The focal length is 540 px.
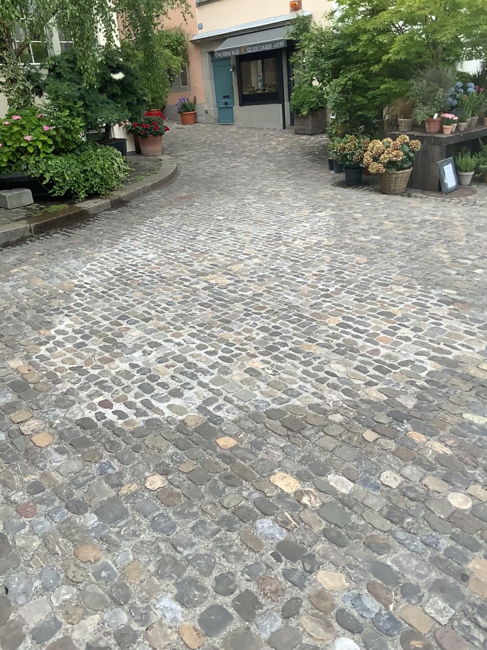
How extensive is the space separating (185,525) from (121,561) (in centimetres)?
26

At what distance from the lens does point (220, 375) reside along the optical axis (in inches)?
121

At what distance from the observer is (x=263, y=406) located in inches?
109

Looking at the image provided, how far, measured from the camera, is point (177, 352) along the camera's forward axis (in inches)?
132

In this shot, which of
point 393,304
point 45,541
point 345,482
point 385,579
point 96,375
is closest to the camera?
point 385,579

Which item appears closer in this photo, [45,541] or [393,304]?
[45,541]

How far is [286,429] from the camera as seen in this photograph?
258cm

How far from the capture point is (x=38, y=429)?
264 centimetres

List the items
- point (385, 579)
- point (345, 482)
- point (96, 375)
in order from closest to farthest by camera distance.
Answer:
point (385, 579) < point (345, 482) < point (96, 375)

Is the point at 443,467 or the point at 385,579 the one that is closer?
the point at 385,579

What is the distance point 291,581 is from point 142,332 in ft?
7.20

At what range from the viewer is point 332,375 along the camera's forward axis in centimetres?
302

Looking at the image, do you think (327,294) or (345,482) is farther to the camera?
(327,294)

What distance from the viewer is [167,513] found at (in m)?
2.08

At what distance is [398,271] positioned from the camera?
15.2ft

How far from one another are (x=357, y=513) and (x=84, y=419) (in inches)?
55.5

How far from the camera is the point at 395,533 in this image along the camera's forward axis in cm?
196

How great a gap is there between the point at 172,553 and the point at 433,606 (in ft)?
2.86

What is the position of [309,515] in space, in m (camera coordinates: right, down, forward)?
(0.25, 0.75, 2.05)

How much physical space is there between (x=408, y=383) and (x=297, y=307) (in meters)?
1.24

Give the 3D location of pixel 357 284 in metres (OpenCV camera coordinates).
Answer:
(0.93, -0.27, 4.36)

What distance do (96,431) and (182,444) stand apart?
1.45ft

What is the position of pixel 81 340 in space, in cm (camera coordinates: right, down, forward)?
(-107, 15, 358)
